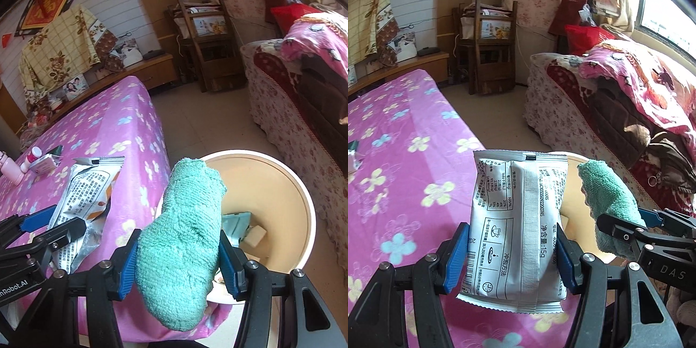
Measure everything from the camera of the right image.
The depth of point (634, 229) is 10.9 cm.
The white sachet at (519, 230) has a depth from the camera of 9.8 cm.
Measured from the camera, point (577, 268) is 6.9 cm away.
